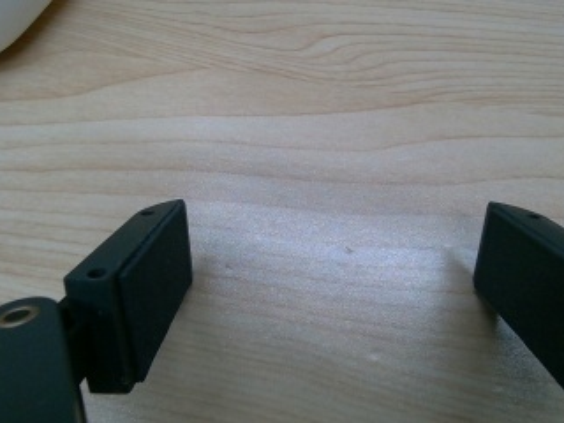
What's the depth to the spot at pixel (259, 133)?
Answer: ~12.5 centimeters.
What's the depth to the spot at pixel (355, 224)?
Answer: ~10.9 centimeters.
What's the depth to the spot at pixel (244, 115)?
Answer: ~12.9 centimeters.
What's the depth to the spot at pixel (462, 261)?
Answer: ~10.2 centimeters.
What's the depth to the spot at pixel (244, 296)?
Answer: ~10.0 centimeters.
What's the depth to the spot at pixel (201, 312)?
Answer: ~9.9 centimeters.
